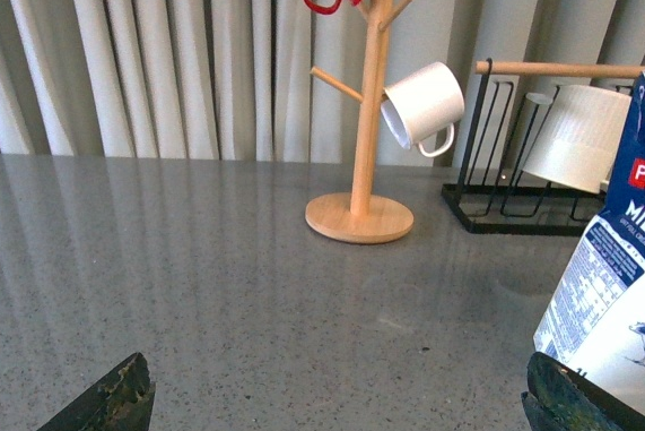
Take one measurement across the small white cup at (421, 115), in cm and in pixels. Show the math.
Real size: about 8.5 cm
Edges: (391, 131), (463, 95)
Size in pixels = sqrt((463 - 391)^2 + (131 - 95)^2) = 80 px
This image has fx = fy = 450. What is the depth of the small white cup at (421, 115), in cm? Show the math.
Depth = focal length * real size / size in pixels = 450 * 8.5 / 80 = 47.8 cm
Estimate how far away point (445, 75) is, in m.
0.450
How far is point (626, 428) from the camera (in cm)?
7.3
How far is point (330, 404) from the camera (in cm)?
28.9
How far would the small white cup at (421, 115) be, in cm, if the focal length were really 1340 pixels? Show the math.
Depth = focal length * real size / size in pixels = 1340 * 8.5 / 80 = 142.4 cm
